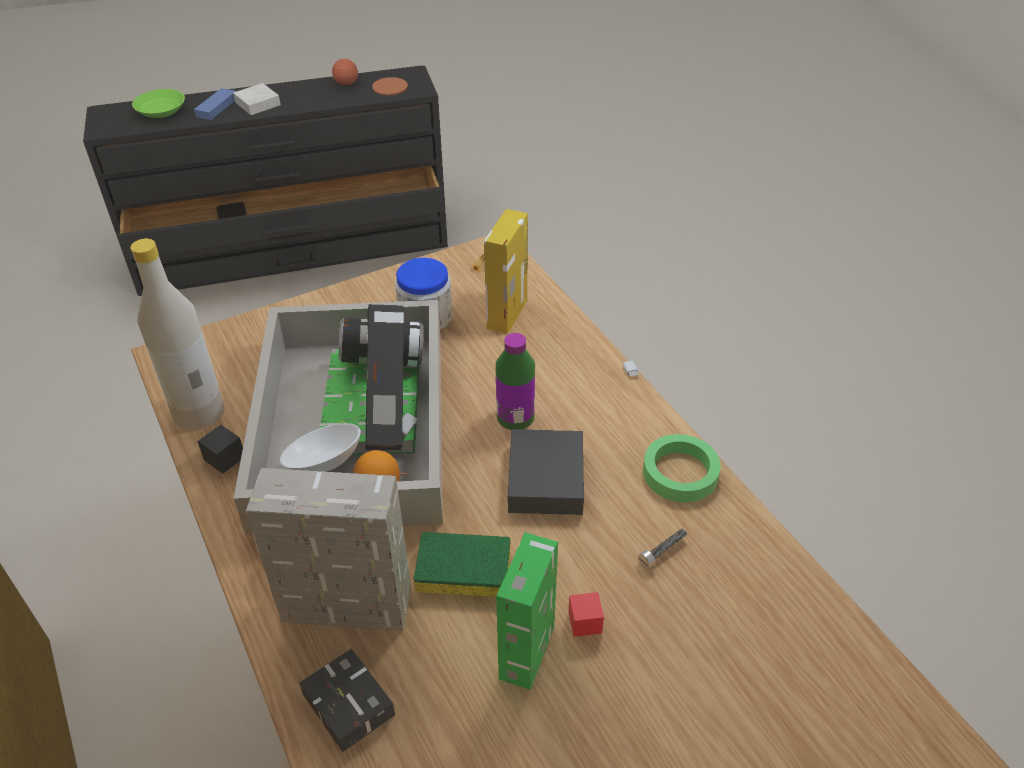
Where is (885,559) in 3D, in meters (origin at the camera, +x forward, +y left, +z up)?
(1.976, -0.774, -0.364)

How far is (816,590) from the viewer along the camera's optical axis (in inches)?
46.78

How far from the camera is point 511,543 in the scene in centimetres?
124.3

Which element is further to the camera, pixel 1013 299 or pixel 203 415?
pixel 1013 299

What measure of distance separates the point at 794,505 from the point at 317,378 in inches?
44.71

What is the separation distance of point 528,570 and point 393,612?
0.209 meters

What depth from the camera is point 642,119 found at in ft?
10.844

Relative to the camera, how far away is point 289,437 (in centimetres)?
137.6

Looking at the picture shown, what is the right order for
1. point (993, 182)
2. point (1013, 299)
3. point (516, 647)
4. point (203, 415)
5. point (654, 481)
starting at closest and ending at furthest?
point (516, 647)
point (654, 481)
point (203, 415)
point (1013, 299)
point (993, 182)

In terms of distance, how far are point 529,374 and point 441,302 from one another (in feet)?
0.844

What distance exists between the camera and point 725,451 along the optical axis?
2.194 metres

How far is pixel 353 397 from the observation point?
139.6cm

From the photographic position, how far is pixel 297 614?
3.754ft

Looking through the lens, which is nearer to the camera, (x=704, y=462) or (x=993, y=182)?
(x=704, y=462)

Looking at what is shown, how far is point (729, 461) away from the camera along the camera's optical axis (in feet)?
7.125

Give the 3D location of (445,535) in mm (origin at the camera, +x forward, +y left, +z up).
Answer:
(1219, 85, -194)

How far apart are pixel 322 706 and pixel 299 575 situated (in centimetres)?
14.6
